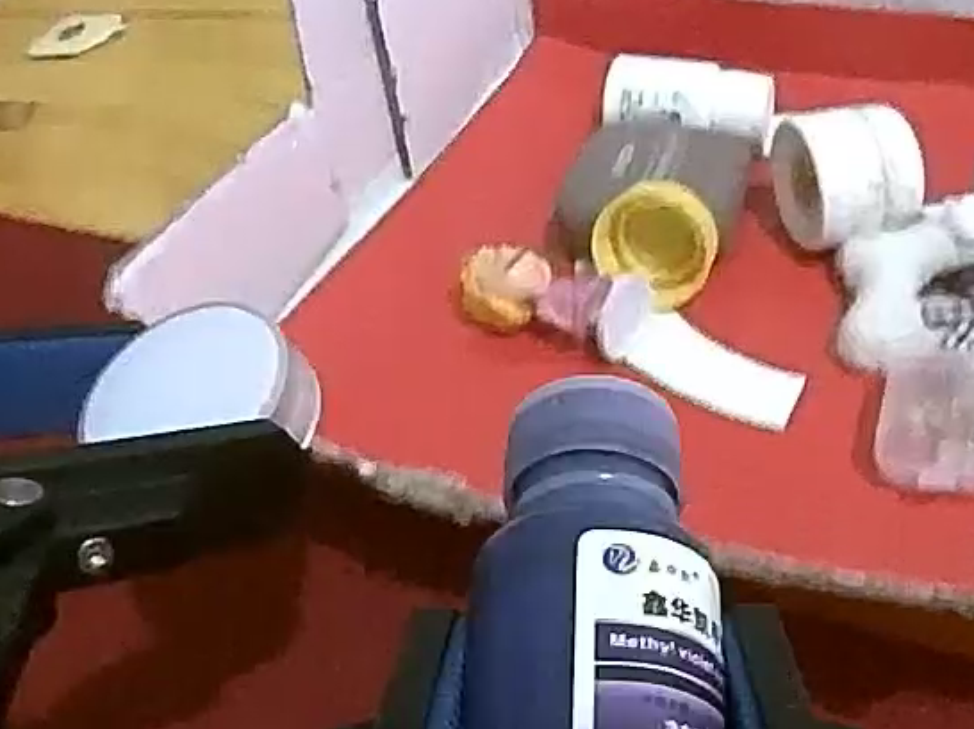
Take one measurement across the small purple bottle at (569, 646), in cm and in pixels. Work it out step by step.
Physical size ≈ 2.5 cm
Edges: (466, 646), (721, 646)
Apparent size = 721 - 466 = 255 px
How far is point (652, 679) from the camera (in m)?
0.099
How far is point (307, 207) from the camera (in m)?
0.298
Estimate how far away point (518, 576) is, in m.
0.109
